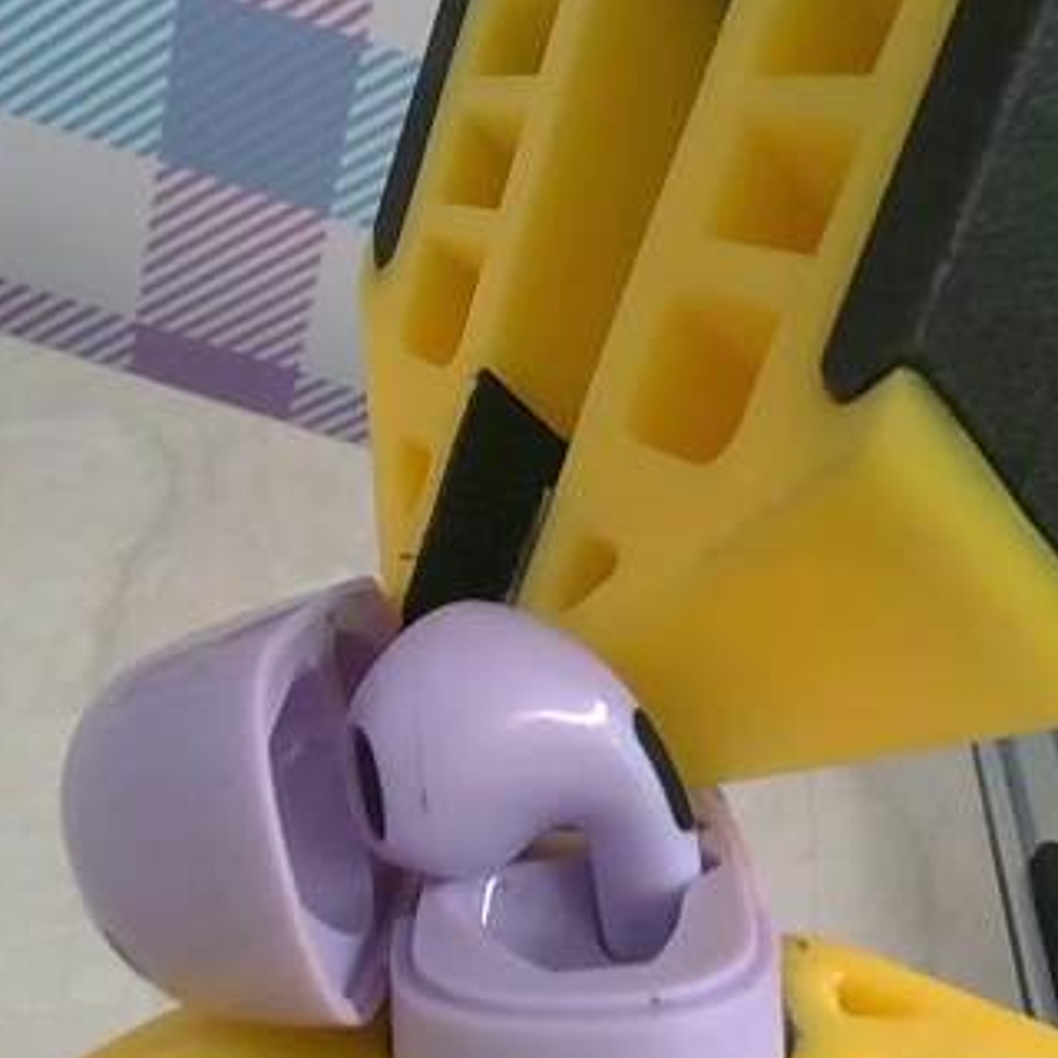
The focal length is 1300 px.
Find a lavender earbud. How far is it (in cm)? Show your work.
Pixel: (514, 755)
Opposite edges: (358, 695), (695, 841)
Span in the image = sqrt((695 - 358)^2 + (841 - 695)^2) = 367 px
True span ≈ 2.0 cm
Depth = focal length * true span / span in the image = 1300 * 2.0 / 367 = 7.1 cm
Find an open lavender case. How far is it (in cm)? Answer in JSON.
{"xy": [547, 1053], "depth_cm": 5.7}
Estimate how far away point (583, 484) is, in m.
0.08
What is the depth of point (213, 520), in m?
0.54
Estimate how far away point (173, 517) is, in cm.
53.3
